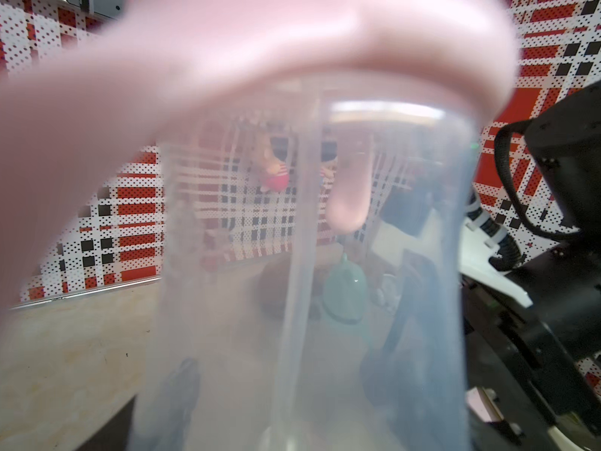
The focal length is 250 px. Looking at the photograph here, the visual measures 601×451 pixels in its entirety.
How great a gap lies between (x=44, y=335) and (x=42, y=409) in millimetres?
128

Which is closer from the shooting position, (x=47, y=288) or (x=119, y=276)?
(x=47, y=288)

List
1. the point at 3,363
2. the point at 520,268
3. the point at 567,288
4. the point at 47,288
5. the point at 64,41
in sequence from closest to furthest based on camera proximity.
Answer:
1. the point at 567,288
2. the point at 520,268
3. the point at 3,363
4. the point at 64,41
5. the point at 47,288

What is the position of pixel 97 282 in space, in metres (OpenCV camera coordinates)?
(-0.426, 0.111, 0.518)

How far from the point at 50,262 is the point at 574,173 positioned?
2.285ft

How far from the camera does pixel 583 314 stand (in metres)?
0.14

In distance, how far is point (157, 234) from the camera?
56.8 cm

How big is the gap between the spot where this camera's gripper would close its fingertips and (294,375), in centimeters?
10.0

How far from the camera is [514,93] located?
0.59m

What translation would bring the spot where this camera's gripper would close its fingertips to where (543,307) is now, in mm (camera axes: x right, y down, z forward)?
(133, -8, 45)

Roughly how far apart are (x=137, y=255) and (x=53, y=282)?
0.14m

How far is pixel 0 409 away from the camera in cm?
27.5

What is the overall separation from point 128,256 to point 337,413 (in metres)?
0.56

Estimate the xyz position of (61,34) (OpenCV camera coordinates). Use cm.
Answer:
(-35.2, -26.2, 35.9)

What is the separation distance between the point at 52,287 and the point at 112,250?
0.11 m

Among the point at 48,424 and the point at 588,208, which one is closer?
the point at 588,208

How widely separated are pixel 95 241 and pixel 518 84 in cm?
96.7

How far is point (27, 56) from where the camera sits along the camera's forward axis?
1.133 feet

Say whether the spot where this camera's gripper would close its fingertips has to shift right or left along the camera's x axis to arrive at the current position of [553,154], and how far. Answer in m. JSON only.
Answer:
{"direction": "right", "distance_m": 0.138}

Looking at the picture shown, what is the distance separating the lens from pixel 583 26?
0.50m

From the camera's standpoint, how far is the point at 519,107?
0.59 meters

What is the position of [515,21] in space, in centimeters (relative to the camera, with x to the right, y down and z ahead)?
(48.6, -43.2, 58.1)

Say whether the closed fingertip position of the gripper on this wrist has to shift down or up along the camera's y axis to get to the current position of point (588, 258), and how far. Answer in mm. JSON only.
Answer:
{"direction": "up", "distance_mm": 32}

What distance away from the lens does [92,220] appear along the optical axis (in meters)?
0.48

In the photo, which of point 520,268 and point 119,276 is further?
point 119,276

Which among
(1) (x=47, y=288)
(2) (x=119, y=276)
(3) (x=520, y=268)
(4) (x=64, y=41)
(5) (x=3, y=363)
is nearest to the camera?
(3) (x=520, y=268)

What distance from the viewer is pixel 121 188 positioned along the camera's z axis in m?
0.49
